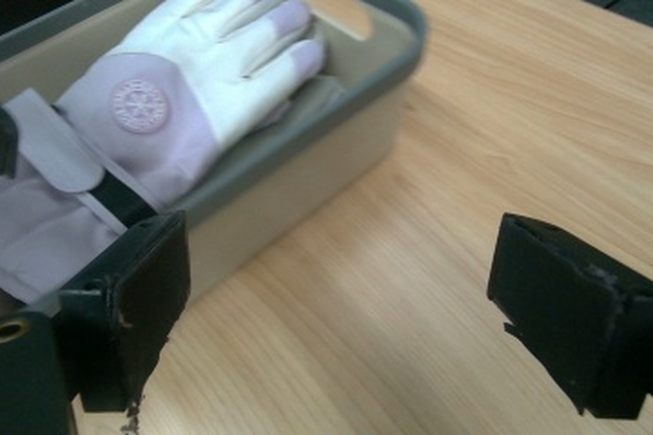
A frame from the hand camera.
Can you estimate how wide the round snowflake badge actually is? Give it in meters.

0.028 m

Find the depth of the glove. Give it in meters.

0.228 m

